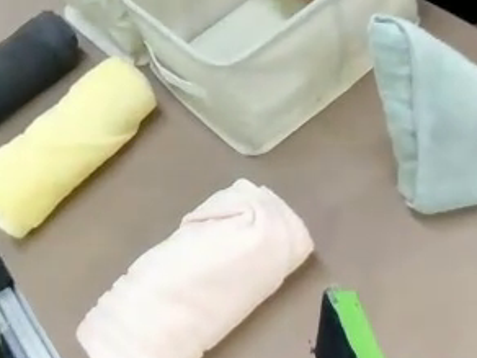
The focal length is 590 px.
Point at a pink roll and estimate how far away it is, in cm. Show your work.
Location: (196, 290)
Opposite edges: (154, 247), (234, 329)
Size in pixels = √((234 - 154)² + (329 - 247)²) = 115 px
Actual size ≈ 9.9 cm
Distance = focal length × actual size / size in pixels = 590 × 9.9 / 115 = 50.8 cm
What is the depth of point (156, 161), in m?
0.67
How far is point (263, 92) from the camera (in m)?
0.57
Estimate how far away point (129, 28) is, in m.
0.73
